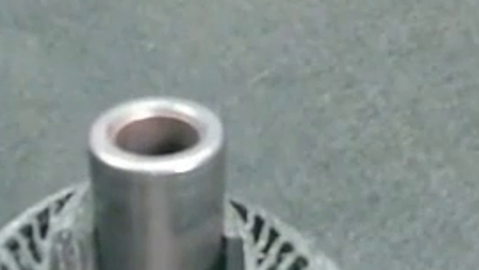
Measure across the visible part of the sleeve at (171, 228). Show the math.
Physical size ≈ 1.9 cm
Endpoints: (95, 238), (223, 222)
Size in pixels = sqrt((223 - 95)^2 + (238 - 222)^2) = 129 px
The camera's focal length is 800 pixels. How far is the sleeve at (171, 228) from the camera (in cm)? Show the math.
Distance = focal length * physical size / size in pixels = 800 * 1.9 / 129 = 11.8 cm
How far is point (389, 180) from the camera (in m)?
0.190
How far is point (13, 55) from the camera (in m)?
0.202
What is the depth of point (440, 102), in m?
0.200
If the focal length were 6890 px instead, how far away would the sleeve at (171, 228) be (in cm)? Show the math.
Distance = focal length * physical size / size in pixels = 6890 * 1.9 / 129 = 101.5 cm
